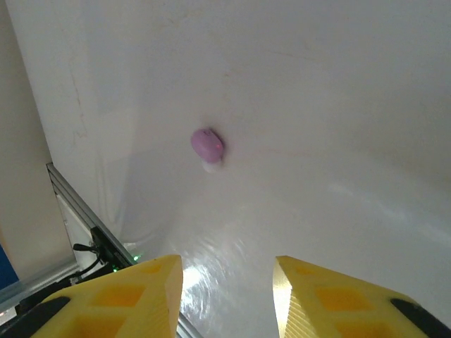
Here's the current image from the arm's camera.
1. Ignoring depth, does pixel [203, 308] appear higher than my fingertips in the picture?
no
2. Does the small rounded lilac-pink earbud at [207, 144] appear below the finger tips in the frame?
no
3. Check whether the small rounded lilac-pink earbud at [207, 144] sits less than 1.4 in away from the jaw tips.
no
